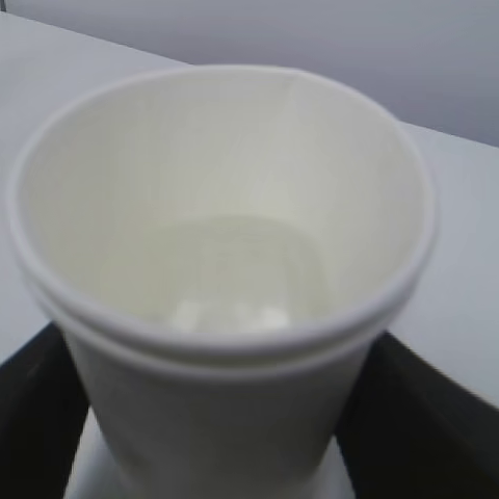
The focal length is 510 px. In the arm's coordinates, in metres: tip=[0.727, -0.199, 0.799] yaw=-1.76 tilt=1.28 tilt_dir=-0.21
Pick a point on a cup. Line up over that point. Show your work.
Cup: pixel (210, 417)
Spot straight below the gripper: (197, 412)
Error right in the picture ~ -0.002 m
Error up in the picture ~ -0.036 m
Picture right, in the arm's axes = (cos(yaw), sin(yaw)) = (cos(-1.76), sin(-1.76)) = (-0.188, -0.982)
Picture up, in the arm's axes = (-sin(yaw), cos(yaw)) = (0.982, -0.188)
Move = error right * picture right + error up * picture up = -0.002 * (-0.188, -0.982) + (-0.036) * (0.982, -0.188) = (-0.035, 0.009) m
New position = tip + move = (0.727, -0.199) + (-0.035, 0.009) = (0.692, -0.190) m
Distance to move = sqrt((-0.035)**2 + 0.009**2) = 0.036 m
Lined up already (within 0.02 m)? 0.036 >= 0.02, so no
